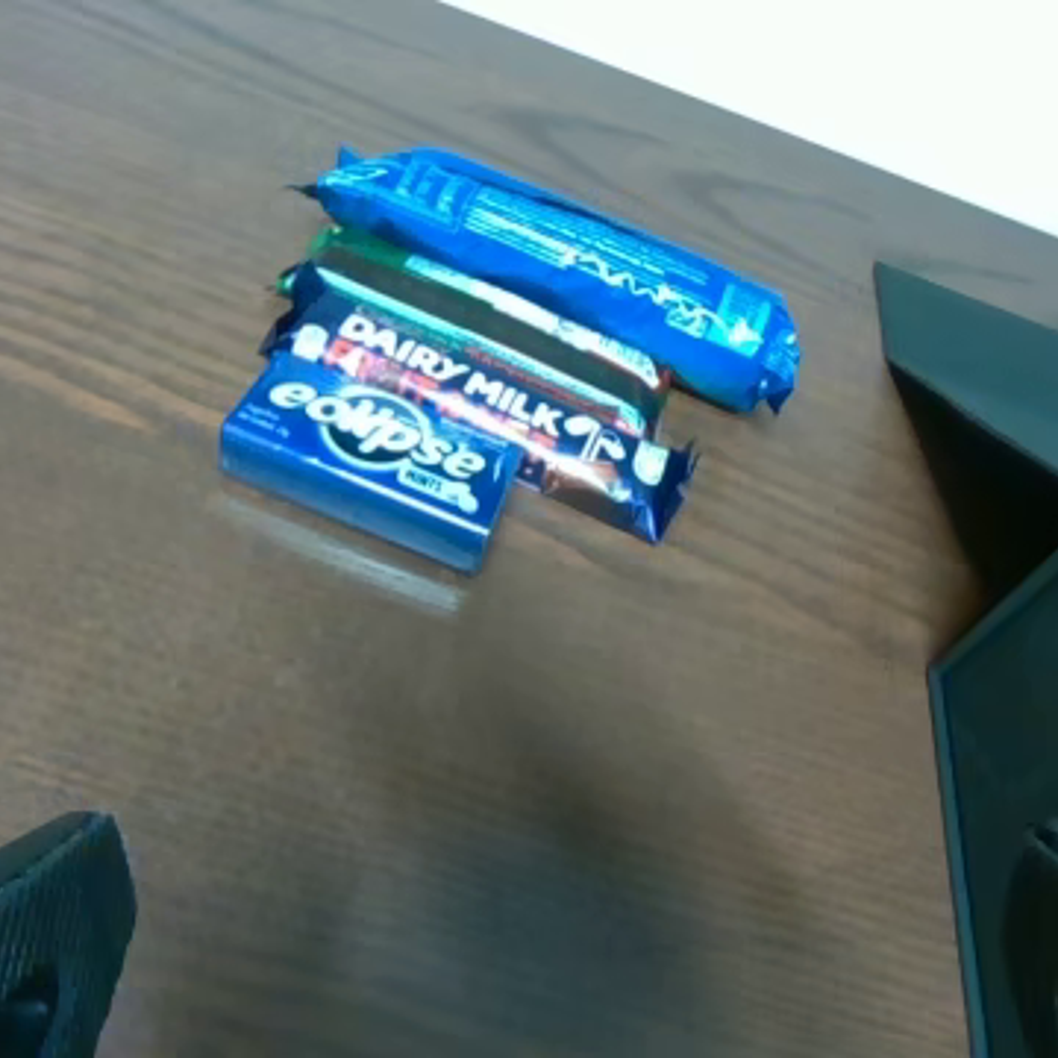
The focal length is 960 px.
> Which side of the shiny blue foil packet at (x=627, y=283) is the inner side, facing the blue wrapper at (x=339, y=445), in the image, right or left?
left
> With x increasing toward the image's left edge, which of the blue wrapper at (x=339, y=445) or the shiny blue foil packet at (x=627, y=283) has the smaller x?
the shiny blue foil packet
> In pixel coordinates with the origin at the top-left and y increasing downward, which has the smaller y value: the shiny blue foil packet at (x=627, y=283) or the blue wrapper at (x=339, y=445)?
the shiny blue foil packet
